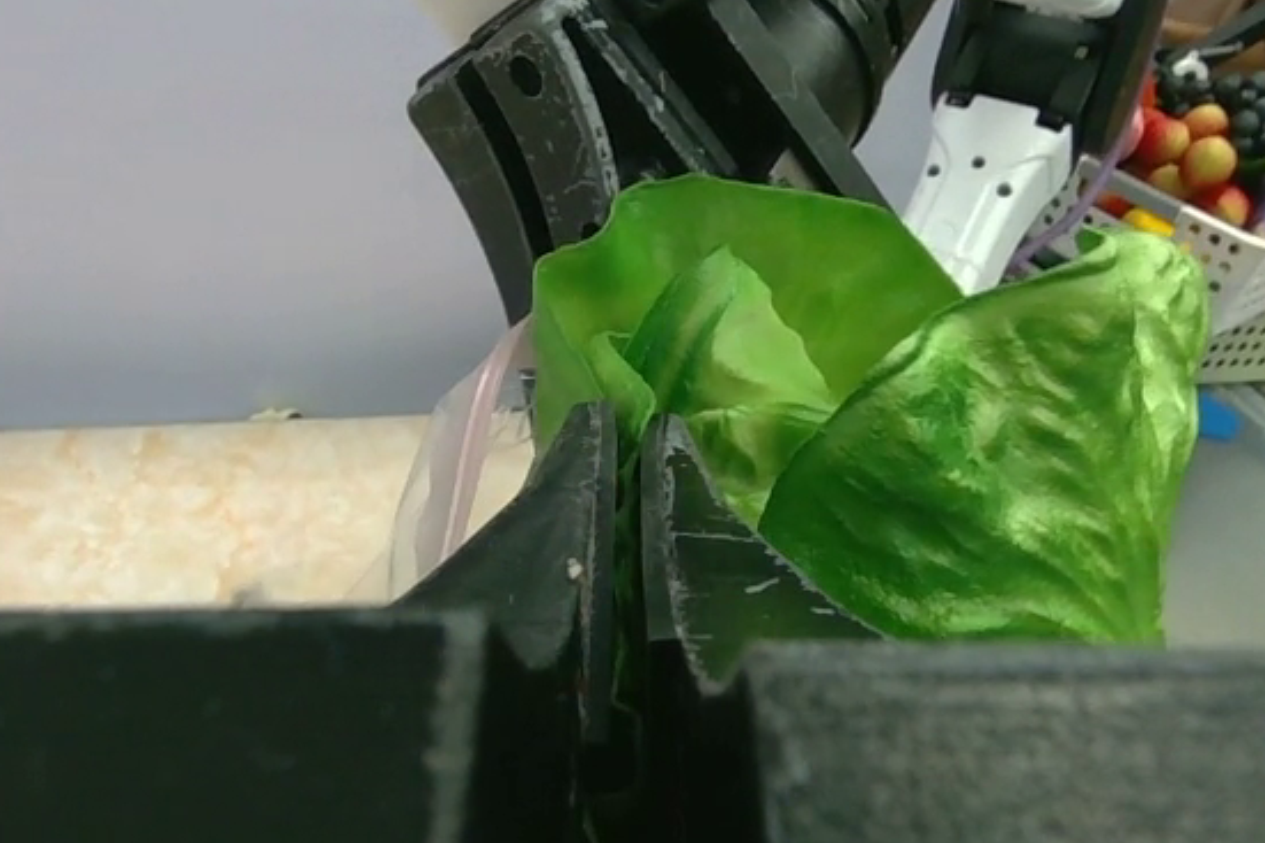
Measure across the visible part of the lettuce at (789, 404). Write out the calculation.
Physical size ≈ 9.6 cm
Endpoints: (539, 372), (1188, 457)
Apparent size = sqrt((1188 - 539)^2 + (457 - 372)^2) = 655 px
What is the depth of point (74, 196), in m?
0.642
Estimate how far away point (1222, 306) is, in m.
0.703
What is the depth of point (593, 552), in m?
0.093
